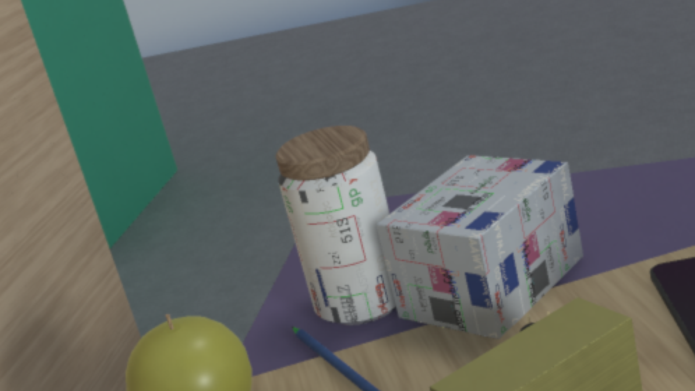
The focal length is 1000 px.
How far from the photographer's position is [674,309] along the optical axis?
2.125 feet

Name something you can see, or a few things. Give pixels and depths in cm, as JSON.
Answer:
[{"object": "block", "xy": [543, 388], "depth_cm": 54.2}, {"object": "box", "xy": [482, 243], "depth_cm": 64.8}]

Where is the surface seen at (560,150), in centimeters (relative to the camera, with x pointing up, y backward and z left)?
(12.6, -283.8, -58.8)

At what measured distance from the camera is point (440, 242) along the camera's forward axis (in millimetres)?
667

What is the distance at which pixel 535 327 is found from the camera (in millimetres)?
581

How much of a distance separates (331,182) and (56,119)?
1.330 ft

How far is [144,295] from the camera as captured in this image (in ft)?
8.512

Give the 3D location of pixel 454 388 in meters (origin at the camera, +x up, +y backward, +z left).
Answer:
(-0.104, -0.543, -0.057)

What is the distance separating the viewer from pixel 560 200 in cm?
71.7

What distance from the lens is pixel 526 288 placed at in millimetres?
694

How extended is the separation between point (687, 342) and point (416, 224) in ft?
0.598

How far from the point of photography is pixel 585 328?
0.569m

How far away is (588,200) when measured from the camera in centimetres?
83.7
